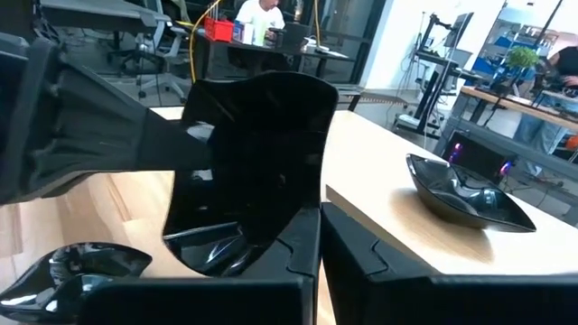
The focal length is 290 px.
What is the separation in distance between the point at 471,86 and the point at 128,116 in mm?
3497

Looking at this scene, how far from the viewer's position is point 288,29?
261.3cm

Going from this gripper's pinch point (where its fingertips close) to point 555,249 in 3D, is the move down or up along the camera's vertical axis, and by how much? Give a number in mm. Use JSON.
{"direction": "down", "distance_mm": 52}

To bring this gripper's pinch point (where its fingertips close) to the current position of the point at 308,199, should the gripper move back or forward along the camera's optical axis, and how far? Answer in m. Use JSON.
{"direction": "forward", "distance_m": 0.024}

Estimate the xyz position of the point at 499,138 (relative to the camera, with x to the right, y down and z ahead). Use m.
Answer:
(1.772, -0.206, 2.519)

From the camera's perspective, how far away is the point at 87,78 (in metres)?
0.11

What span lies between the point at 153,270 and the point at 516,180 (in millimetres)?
3246

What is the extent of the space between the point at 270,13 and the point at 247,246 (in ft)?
10.00

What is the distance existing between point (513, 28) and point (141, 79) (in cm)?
411.4

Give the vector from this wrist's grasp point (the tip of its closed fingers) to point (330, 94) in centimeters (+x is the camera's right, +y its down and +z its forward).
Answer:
(0.5, -4.8, 1.9)

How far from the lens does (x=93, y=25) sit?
84.4 centimetres

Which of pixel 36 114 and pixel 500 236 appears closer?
pixel 36 114

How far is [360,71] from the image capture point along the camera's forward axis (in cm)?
487.5

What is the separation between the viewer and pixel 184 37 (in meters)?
2.64

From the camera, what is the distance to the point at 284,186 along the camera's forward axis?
138 mm

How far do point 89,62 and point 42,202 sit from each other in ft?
11.98

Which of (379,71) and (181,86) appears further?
(379,71)

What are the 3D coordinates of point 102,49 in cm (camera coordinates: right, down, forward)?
(-231.6, -136.0, 348.3)

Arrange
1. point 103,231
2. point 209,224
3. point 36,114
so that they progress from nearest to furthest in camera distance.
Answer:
point 36,114 → point 209,224 → point 103,231

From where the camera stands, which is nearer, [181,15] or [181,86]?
[181,15]

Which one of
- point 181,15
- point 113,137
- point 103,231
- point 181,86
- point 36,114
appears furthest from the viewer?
point 181,86

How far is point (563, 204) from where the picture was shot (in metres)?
2.53

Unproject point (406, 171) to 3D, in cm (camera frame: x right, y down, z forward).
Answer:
(11.4, 1.0, 30.0)

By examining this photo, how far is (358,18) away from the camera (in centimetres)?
443.8

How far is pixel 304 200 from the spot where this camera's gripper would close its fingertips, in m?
0.03

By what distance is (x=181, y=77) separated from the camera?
10.185 ft

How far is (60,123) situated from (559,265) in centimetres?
31.6
